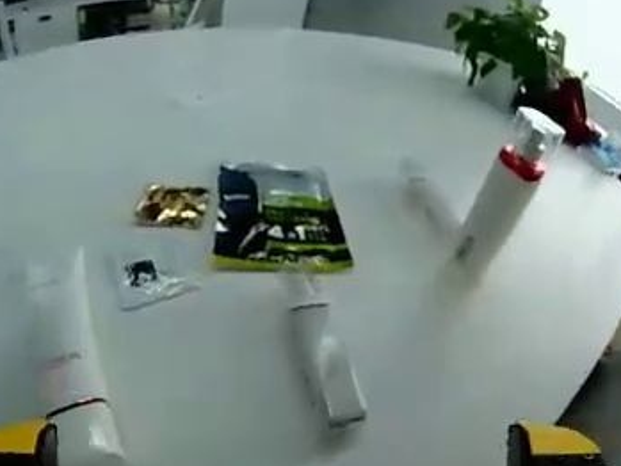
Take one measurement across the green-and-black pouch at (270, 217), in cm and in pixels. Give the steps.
Real size ~ 11.6 cm
Endpoints: (217, 216), (339, 220)
Apparent size = sqrt((339 - 217)**2 + (220 - 216)**2) = 122 px
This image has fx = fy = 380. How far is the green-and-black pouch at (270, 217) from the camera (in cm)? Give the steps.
Distance = focal length * real size / apparent size = 380 * 11.6 / 122 = 36.1 cm
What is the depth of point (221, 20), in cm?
238.0
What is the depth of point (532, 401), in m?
0.24
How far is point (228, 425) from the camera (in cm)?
21.0
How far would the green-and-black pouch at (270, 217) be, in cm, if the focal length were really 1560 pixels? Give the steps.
Distance = focal length * real size / apparent size = 1560 * 11.6 / 122 = 148.3 cm
